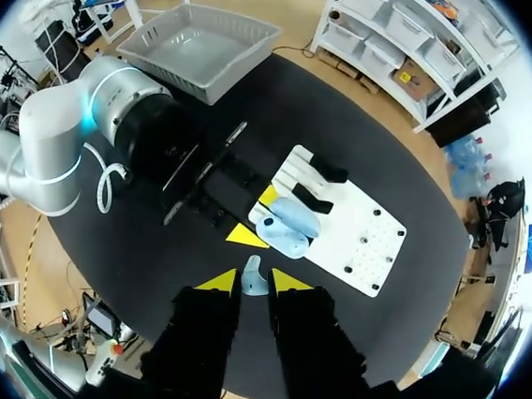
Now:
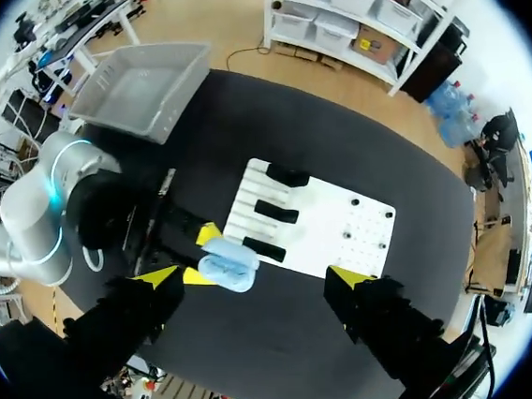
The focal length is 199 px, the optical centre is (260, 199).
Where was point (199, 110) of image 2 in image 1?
[254, 85]
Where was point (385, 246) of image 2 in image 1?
[391, 261]
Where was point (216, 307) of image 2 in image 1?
hidden
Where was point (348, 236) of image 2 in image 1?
[365, 241]
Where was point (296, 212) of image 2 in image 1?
[330, 204]
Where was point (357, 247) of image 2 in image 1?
[368, 254]
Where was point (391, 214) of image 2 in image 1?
[403, 234]
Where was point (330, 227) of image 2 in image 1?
[352, 228]
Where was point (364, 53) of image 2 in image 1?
[402, 86]
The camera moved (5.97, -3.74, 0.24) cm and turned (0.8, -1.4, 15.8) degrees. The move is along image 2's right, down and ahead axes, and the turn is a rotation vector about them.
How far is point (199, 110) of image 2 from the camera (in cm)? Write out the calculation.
Same point in image 1: (254, 85)
Lens distortion: too large to triangulate
Depth by eye ≈ 36.6 cm
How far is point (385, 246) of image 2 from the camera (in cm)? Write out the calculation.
Same point in image 1: (391, 261)
Lens distortion: too large to triangulate
Depth by eye ≈ 30.0 cm
